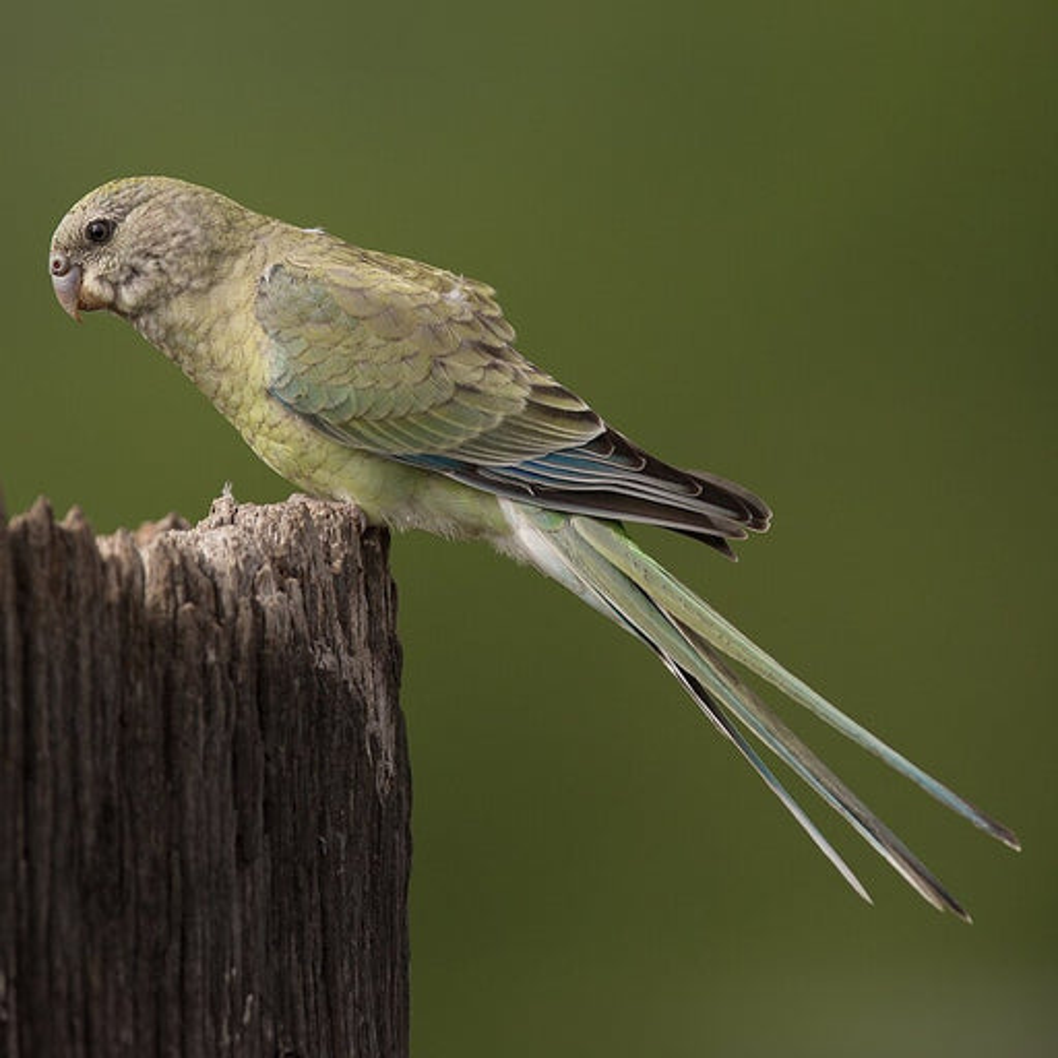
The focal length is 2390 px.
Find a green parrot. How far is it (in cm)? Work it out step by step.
Location: (447, 441)
Opposite edges: (91, 193), (1017, 846)
Apparent span = √((1017 - 91)² + (846 - 193)²) = 1133 px
Actual span ≈ 25.2 cm
Distance from the camera = focal length · actual span / apparent span = 2390 · 25.2 / 1133 = 53.2 cm
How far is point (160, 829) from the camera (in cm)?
37.2
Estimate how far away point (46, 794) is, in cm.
36.0
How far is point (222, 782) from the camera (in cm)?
38.1
